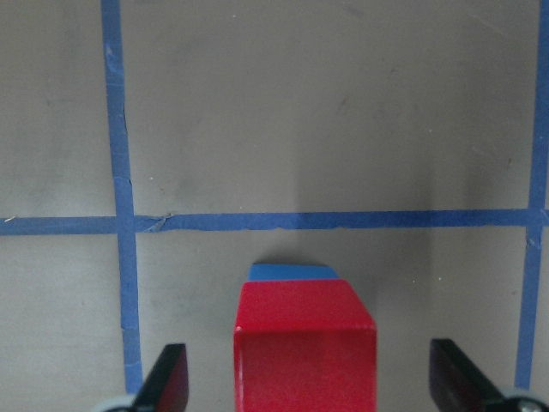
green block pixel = no green block in view
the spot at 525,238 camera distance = 23.2 centimetres
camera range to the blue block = 21.4 centimetres
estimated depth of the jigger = no jigger in this image
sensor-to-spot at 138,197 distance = 22.3 centimetres
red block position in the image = 305,352
